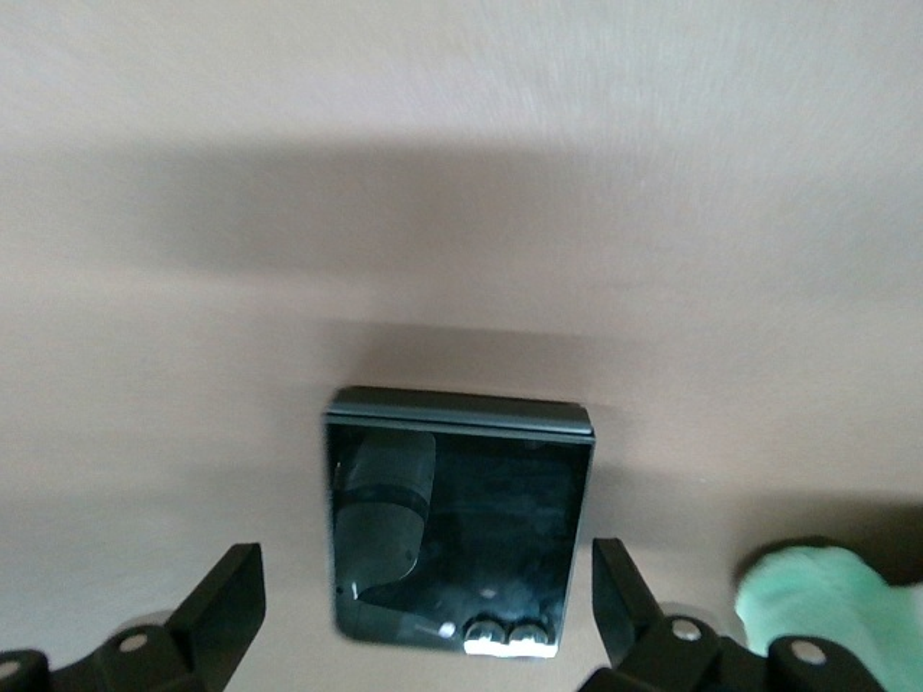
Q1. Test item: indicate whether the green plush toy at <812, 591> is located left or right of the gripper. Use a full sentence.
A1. To grasp the green plush toy at <812, 591>, the jaws have to slide right.

